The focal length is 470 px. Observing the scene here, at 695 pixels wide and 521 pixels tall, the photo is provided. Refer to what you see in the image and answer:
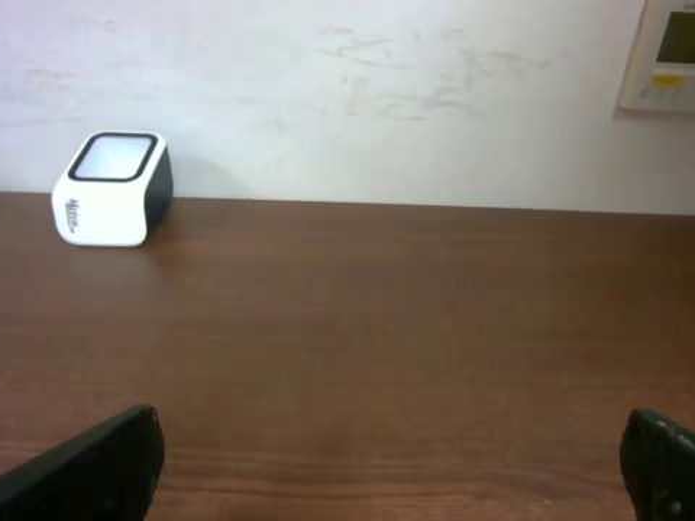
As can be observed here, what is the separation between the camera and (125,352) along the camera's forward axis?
0.370 metres

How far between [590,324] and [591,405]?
0.346 ft

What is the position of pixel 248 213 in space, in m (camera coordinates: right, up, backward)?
(-0.120, 0.058, -0.594)

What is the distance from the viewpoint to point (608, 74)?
54.1cm

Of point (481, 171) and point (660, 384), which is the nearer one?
point (660, 384)

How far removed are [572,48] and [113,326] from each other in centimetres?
56.2

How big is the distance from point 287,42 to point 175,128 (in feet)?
0.570

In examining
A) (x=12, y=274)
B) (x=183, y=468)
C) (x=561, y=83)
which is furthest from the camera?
(x=561, y=83)

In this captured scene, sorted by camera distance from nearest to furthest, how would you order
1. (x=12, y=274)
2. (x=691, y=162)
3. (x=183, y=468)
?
(x=183, y=468) < (x=12, y=274) < (x=691, y=162)

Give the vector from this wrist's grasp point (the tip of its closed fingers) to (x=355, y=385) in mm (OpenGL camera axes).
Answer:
(-2, -55, -244)

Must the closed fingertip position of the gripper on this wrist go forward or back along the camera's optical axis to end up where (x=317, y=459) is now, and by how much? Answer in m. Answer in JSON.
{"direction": "forward", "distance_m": 0.191}

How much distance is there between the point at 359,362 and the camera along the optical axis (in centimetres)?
36.0

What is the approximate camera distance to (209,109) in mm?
581

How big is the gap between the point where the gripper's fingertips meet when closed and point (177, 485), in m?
0.224

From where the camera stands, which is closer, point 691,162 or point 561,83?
point 561,83

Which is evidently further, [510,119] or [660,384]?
[510,119]

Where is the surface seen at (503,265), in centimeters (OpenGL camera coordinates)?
(16.8, -0.5, -49.2)

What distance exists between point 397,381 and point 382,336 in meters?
0.053

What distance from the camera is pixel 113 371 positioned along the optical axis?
0.352 m

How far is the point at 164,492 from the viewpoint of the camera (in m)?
0.268

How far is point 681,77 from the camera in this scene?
1.761 feet

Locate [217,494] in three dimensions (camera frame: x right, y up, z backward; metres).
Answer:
(-0.071, -0.129, -0.266)

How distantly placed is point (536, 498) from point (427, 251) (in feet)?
0.978

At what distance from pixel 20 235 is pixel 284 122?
313 millimetres

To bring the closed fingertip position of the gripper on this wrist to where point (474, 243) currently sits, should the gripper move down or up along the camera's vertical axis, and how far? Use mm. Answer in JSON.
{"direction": "up", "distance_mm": 54}

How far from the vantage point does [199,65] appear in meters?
0.556

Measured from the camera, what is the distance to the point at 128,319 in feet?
1.332
